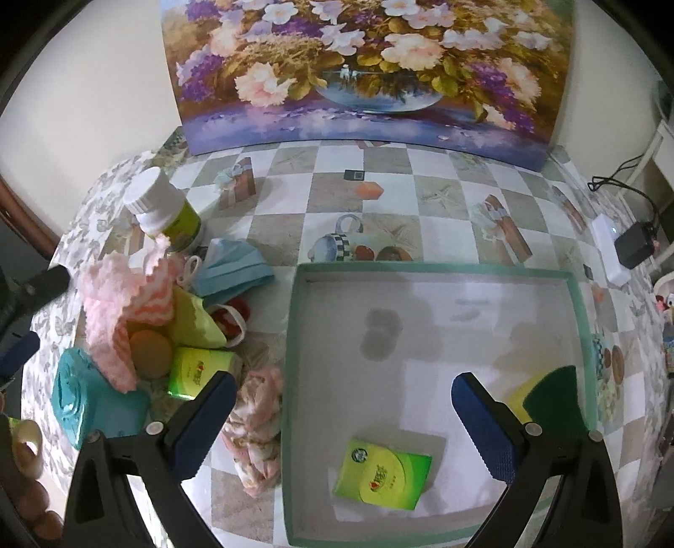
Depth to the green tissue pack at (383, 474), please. About 14.7cm.
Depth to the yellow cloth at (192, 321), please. About 18.4cm.
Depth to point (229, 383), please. About 9.6cm.
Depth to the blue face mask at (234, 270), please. About 20.5cm.
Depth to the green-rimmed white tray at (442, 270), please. About 20.9cm.
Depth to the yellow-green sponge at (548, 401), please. About 15.2cm.
